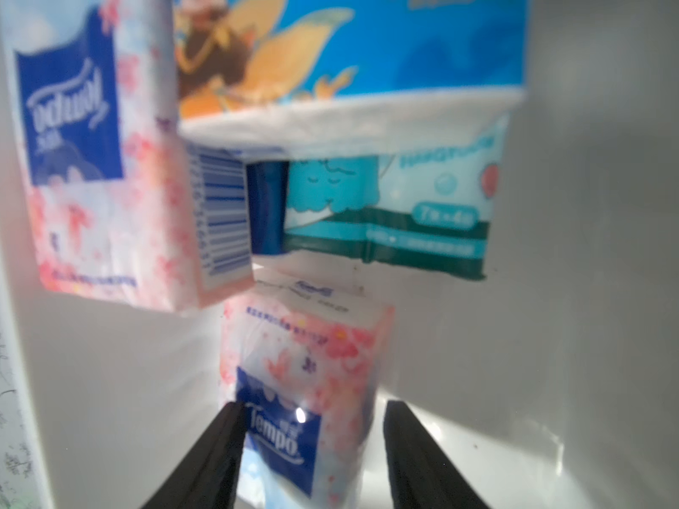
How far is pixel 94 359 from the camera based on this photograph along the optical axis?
79 millimetres

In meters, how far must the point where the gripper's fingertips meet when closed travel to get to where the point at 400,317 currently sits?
0.043

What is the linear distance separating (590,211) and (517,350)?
0.142 ft

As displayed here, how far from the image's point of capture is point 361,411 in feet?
0.259

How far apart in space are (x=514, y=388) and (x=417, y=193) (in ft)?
0.237

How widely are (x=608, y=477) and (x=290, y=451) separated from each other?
0.101 meters

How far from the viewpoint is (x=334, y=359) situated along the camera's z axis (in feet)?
0.250

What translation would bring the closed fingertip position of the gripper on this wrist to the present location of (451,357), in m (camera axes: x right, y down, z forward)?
(0.046, -0.018, 0.006)

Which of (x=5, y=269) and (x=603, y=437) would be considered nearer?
(x=5, y=269)

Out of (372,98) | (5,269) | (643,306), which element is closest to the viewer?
(372,98)

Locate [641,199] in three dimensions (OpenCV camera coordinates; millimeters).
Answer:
(82, -14, 86)

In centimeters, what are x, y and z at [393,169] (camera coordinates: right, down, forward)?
(1.2, -1.8, 6.7)

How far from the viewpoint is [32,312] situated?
0.066 m

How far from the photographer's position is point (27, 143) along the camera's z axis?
2.27 inches

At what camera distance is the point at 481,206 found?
6.5cm

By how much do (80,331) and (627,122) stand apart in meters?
0.160

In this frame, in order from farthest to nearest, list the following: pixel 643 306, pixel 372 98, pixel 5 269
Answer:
pixel 643 306
pixel 5 269
pixel 372 98

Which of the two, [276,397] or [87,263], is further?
[276,397]

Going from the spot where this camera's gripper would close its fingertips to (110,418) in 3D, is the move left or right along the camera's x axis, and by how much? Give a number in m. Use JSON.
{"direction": "left", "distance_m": 0.066}

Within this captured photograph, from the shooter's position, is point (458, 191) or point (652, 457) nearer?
point (458, 191)

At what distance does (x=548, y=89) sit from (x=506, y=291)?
0.056 m

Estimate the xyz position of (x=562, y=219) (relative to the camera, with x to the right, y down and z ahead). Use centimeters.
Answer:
(6.4, -1.0, 8.9)

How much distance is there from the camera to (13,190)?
0.203ft

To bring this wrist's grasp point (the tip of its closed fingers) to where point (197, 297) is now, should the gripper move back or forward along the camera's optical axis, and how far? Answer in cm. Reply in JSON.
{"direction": "back", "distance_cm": 3.8}

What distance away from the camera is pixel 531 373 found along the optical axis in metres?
0.096

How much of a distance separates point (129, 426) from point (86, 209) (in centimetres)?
7.7

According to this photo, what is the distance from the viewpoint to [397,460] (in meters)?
0.085
